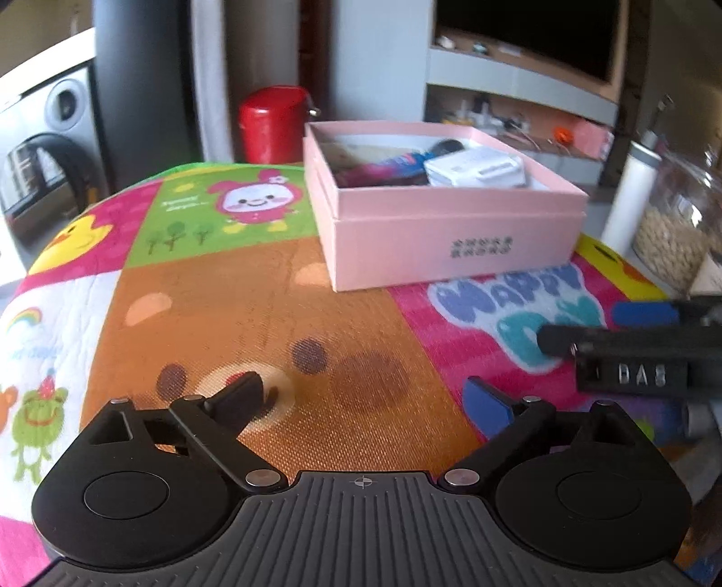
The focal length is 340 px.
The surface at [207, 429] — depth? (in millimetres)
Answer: 75
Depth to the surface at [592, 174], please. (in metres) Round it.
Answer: 2.12
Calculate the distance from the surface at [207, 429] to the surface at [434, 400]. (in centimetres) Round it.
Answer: 11
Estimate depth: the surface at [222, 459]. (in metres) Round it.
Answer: 0.06
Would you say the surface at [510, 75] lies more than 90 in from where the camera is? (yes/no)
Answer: No
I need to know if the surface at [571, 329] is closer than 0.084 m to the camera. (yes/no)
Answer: No
